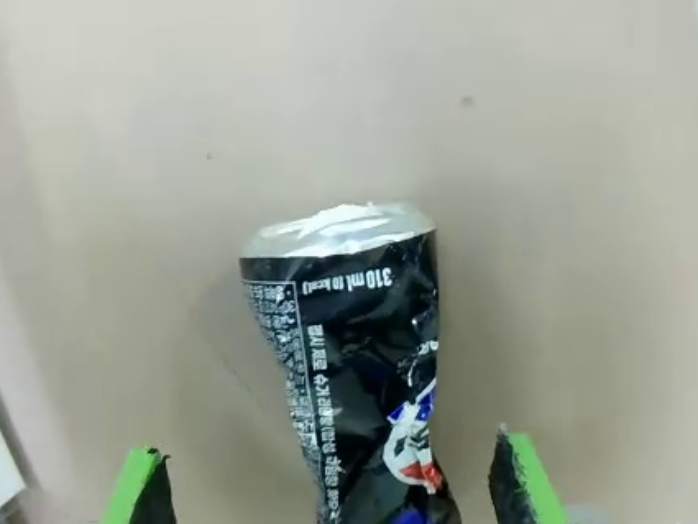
### At which pixel can you see the dark can, and how far away, in cm?
(353,408), 15.2 centimetres

